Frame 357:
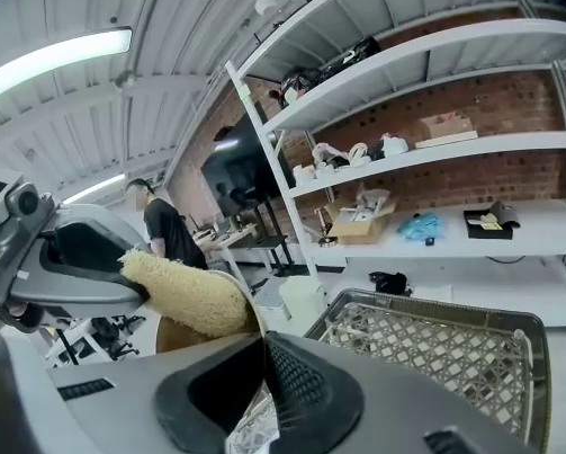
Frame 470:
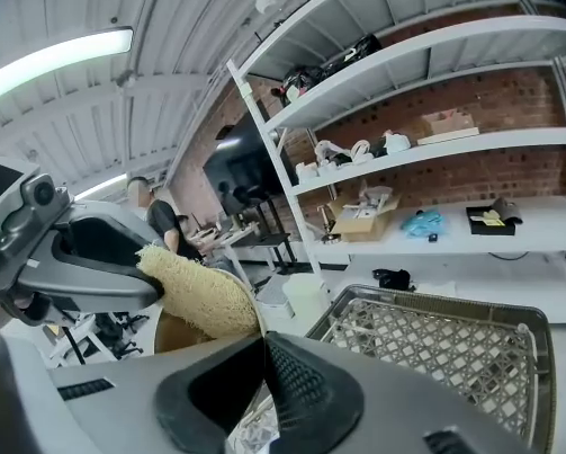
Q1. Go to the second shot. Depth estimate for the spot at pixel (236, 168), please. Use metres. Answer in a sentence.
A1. The distance from the camera to the spot at pixel (236, 168) is 1.52 meters.

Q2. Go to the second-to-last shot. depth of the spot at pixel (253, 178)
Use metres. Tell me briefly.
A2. The spot at pixel (253, 178) sits 1.40 meters from the camera.

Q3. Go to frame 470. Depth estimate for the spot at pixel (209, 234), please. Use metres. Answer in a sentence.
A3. Along the camera's viewing axis, the spot at pixel (209, 234) is 2.31 meters out.

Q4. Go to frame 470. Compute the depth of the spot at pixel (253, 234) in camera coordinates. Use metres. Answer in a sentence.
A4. As far as I can tell, the spot at pixel (253, 234) is 2.29 meters from the camera.

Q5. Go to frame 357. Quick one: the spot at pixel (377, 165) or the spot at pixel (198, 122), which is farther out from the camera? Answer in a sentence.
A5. Of the spot at pixel (198, 122) and the spot at pixel (377, 165), the camera is farther from the spot at pixel (198, 122).

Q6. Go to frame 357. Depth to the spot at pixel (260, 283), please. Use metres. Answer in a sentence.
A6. The spot at pixel (260, 283) has a depth from the camera of 2.07 meters.

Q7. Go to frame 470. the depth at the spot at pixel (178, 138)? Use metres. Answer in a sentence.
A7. The z-distance from the camera to the spot at pixel (178, 138) is 2.89 meters.

